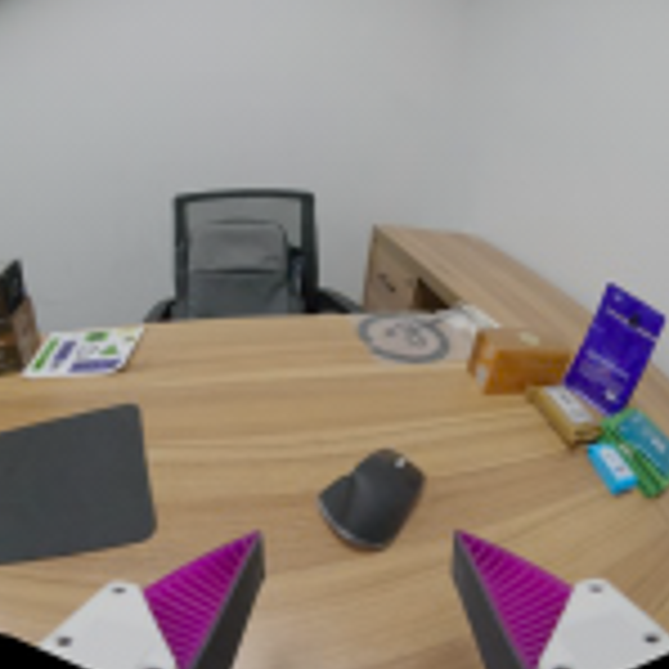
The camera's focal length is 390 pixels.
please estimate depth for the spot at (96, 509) Its depth is about 1 ft.
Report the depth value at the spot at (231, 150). Roughly 5 ft from the viewpoint.
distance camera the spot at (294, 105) I'd estimate 5 ft.
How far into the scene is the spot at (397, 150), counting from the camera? The depth is 5 ft.
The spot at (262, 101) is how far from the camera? Roughly 5 ft.
